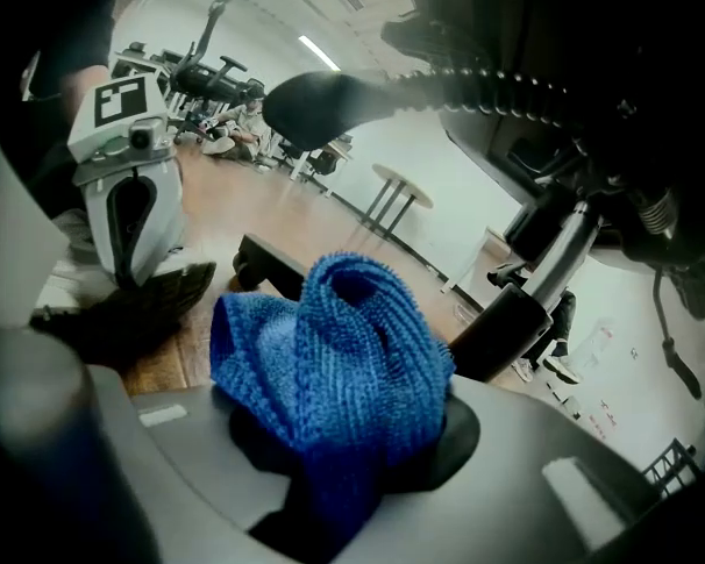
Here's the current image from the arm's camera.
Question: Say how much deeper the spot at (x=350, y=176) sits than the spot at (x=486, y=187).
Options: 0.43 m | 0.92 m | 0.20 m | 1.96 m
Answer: 0.92 m

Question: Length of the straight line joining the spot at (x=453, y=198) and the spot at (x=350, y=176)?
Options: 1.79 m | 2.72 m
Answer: 1.79 m

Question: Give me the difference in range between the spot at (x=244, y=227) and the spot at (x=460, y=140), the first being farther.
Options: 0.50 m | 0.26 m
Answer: 0.26 m

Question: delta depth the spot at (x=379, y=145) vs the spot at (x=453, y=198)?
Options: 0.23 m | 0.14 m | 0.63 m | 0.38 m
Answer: 0.38 m

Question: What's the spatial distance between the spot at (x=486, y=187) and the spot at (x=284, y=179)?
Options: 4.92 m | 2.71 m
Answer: 2.71 m

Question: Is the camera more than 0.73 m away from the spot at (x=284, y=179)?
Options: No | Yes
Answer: Yes

